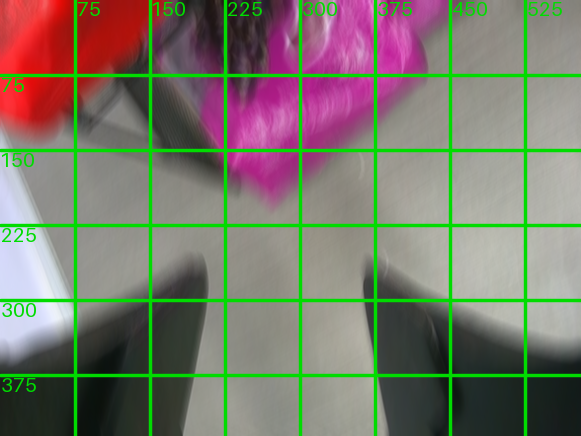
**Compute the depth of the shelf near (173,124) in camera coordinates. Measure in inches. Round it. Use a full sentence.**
The camera sees the shelf near (173,124) at a depth of 11in.

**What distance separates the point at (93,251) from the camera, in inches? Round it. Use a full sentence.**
The picture puts the point at (93,251) at a depth of 14in.

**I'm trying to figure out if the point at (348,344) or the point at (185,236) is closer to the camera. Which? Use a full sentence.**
Out of the point at (348,344) and the point at (185,236), closest to the camera is the point at (348,344).

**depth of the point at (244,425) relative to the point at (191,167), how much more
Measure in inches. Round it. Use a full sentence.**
Relative to the camera, the point at (244,425) is deeper than the point at (191,167) by 2in.

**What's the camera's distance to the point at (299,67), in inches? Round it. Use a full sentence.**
The distance between the lens and the point at (299,67) is 9in.

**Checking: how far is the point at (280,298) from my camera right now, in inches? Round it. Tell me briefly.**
The point at (280,298) is at a depth of 12in.

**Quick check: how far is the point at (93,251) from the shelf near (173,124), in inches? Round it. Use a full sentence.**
The distance separating the point at (93,251) and the shelf near (173,124) is roughly 7in.

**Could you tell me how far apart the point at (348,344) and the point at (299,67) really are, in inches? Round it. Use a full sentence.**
A string stretched from the point at (348,344) to the point at (299,67) would measure 7in.

